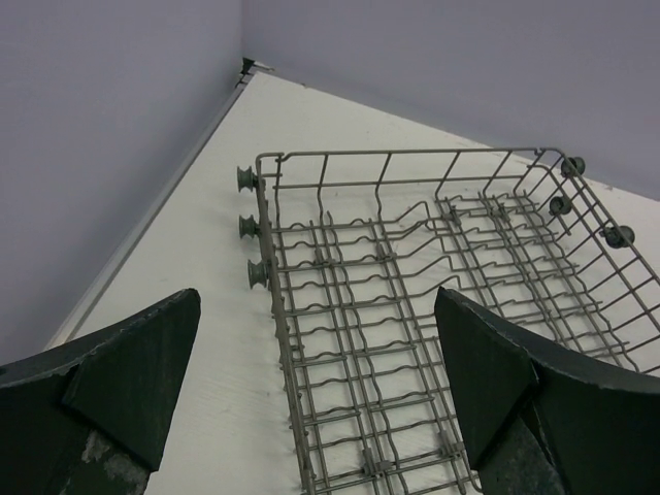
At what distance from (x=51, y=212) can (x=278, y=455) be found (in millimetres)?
312

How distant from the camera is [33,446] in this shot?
0.07 m

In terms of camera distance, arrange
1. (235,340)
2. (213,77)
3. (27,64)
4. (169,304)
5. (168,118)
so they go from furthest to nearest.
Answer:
(213,77)
(168,118)
(235,340)
(27,64)
(169,304)

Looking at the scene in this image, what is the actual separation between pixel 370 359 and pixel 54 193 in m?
0.35

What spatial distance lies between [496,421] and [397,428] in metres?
0.34

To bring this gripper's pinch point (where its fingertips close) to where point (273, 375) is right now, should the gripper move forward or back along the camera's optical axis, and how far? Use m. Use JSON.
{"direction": "forward", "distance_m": 0.266}

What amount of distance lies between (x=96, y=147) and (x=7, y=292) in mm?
159

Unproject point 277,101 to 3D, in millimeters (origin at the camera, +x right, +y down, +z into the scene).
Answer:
(-97, -247, 666)

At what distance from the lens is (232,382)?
0.40 m

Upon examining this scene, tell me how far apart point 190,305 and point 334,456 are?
0.30m

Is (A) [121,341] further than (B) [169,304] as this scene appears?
No

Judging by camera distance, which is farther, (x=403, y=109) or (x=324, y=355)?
(x=403, y=109)

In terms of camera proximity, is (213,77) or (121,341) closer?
(121,341)

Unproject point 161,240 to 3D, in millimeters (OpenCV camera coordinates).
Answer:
(-211, -12, 483)

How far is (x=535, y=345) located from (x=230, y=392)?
14.29 inches

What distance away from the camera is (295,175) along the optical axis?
1.895 feet

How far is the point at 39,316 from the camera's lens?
40.0cm

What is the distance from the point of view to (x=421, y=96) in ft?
2.26

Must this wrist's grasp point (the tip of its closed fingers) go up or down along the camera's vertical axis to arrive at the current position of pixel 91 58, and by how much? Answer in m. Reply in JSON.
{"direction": "up", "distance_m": 0.199}

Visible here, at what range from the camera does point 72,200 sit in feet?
1.30

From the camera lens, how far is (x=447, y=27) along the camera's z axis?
593 millimetres

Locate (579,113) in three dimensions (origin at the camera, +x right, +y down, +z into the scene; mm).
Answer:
(392, -221, 642)

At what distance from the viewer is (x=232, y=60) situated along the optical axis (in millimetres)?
676

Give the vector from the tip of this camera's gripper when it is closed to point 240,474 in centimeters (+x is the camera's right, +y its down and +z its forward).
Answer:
(-7.8, 17.8, 21.2)

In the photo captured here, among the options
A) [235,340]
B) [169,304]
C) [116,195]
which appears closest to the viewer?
[169,304]

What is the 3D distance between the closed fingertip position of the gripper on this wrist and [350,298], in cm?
33.6

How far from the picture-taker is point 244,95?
661 millimetres
